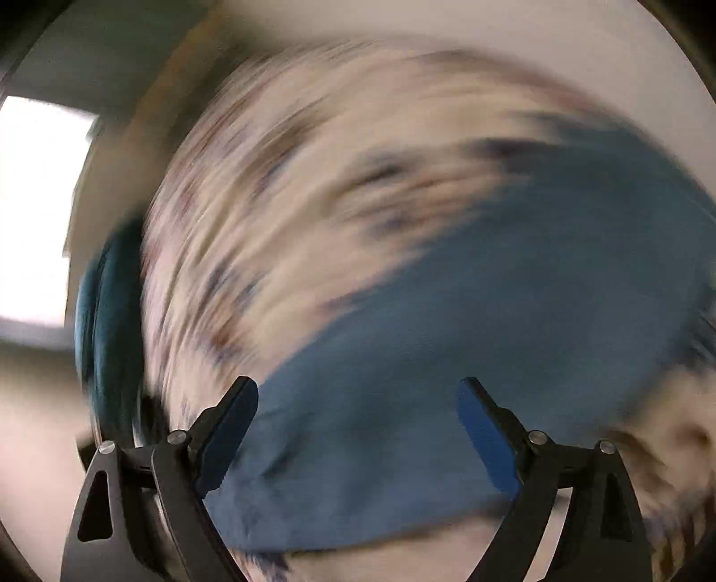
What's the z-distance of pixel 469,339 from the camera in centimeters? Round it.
About 15 centimetres.

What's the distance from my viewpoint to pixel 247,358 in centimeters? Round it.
About 30 centimetres.

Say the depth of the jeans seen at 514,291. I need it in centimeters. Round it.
About 14 centimetres.

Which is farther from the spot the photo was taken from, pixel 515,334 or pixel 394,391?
Pixel 394,391.

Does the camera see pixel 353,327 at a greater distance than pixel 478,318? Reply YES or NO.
YES.

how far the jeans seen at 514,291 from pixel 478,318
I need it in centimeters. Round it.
About 3 centimetres.

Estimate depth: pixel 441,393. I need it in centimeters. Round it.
About 15 centimetres.

